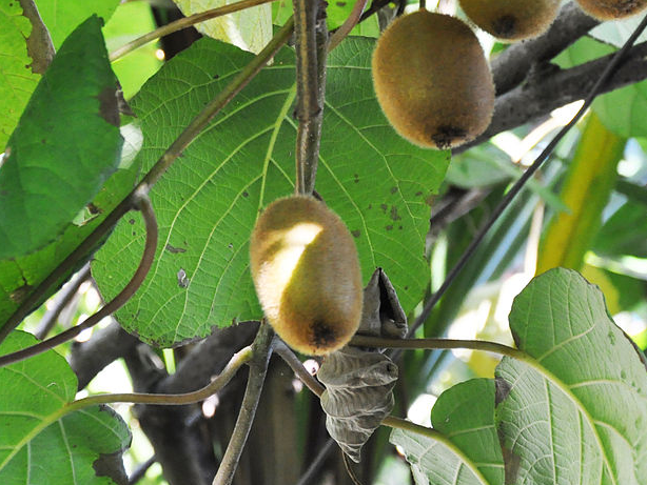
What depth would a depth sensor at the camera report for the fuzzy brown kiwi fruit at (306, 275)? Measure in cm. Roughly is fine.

55 cm.

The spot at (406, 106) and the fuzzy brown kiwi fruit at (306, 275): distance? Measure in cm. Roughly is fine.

9 cm.

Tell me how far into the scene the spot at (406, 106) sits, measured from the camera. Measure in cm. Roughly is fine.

59 cm.

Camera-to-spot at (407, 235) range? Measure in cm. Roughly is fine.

75 cm.

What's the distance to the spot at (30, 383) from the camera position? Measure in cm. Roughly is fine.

71 cm.

